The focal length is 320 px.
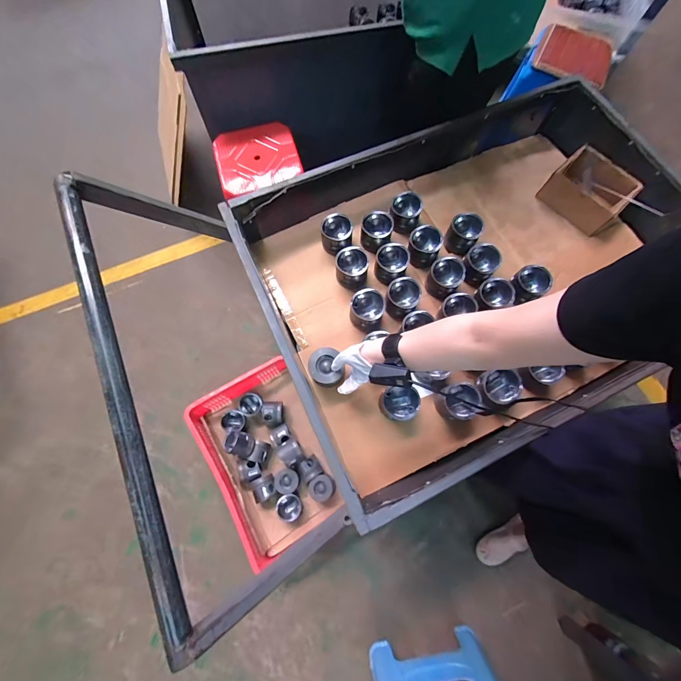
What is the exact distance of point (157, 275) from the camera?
1.433 meters

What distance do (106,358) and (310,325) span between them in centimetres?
45.8

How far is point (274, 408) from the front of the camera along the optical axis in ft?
3.965

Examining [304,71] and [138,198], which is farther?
[304,71]

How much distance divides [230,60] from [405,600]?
1864 mm

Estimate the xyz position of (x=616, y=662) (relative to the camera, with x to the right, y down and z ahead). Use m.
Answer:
(0.708, 0.828, 0.824)

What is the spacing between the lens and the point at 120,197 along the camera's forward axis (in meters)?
0.597

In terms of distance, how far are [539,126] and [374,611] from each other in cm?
168.7

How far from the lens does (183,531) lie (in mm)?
1152

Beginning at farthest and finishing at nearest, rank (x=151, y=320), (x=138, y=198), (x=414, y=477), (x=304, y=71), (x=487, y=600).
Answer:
(x=151, y=320) > (x=487, y=600) > (x=304, y=71) > (x=414, y=477) > (x=138, y=198)

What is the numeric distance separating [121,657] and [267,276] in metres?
1.347

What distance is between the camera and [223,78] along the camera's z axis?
3.247 ft

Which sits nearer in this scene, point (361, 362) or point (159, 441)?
point (361, 362)

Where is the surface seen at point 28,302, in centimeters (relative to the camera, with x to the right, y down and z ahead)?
(-132.0, -16.1, 135.8)

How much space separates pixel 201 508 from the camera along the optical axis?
1208 millimetres

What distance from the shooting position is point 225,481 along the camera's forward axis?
3.624 feet

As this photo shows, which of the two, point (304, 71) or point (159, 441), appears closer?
point (304, 71)

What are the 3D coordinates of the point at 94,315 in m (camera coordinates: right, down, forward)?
(-0.367, -0.037, 0.478)

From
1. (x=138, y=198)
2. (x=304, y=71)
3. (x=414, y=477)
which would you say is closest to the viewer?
(x=138, y=198)

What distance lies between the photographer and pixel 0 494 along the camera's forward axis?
1.165 m

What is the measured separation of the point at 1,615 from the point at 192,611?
26.00 inches

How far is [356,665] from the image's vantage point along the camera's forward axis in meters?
1.066

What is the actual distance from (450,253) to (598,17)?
1374 millimetres
